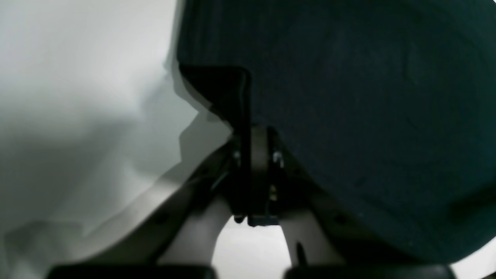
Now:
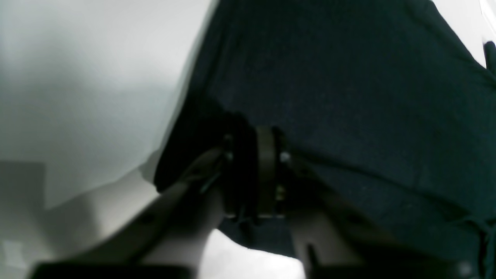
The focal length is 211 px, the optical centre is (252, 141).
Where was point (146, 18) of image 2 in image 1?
out of view
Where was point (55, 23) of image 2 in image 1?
out of view
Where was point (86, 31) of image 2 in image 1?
out of view
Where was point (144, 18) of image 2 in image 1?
out of view
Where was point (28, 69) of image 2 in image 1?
out of view
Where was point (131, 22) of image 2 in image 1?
out of view
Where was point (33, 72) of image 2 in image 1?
out of view
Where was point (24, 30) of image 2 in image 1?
out of view
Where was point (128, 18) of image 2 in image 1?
out of view
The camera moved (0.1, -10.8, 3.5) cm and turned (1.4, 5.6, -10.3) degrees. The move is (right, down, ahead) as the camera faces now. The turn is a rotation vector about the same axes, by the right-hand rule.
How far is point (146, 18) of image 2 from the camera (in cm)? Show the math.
Same point in image 1: out of view, so can't triangulate
Depth by eye ≈ 12.4 cm
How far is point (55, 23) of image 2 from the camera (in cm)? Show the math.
Same point in image 1: out of view, so can't triangulate
Depth by eye ≈ 10.6 cm
